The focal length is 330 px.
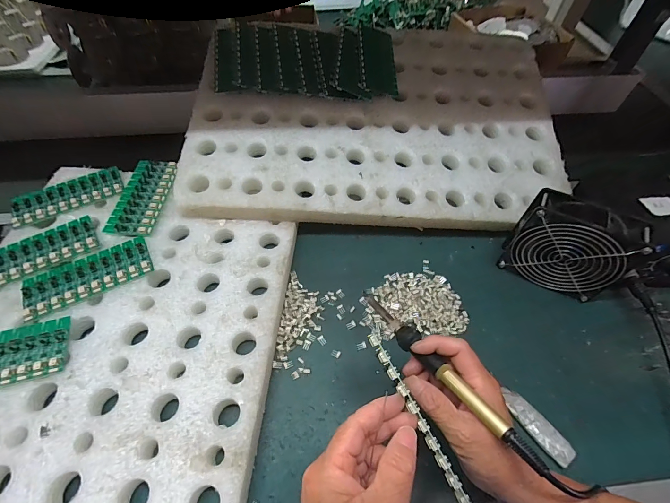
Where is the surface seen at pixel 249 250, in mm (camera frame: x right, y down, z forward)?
(-112, -2, 429)

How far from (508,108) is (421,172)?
19.8 cm

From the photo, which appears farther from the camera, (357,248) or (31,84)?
(31,84)

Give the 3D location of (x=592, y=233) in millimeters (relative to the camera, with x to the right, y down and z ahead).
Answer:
(281, -20, 360)

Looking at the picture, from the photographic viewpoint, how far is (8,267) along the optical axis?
399mm

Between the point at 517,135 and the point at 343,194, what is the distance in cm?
29.7

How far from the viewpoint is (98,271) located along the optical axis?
40.0 centimetres

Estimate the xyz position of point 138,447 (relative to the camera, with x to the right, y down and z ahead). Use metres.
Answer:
(-0.180, 0.179, 0.302)

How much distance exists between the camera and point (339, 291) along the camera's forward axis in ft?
1.417

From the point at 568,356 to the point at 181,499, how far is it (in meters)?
0.435

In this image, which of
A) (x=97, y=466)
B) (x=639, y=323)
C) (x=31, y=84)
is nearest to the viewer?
(x=97, y=466)

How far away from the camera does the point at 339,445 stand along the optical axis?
217 millimetres

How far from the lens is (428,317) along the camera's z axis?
0.409m

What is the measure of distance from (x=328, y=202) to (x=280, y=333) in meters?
0.178

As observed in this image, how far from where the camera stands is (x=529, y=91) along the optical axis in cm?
53.3

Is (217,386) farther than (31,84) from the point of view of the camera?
No

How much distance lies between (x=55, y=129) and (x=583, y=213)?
88.3 centimetres

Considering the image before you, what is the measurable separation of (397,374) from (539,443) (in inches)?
8.14

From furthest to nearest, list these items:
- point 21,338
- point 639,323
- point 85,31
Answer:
point 85,31 > point 639,323 > point 21,338

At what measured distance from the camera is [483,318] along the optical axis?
0.413 metres

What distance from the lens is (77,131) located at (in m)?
0.661

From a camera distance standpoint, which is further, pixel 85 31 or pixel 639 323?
pixel 85 31

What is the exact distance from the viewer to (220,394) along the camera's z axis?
12.97 inches
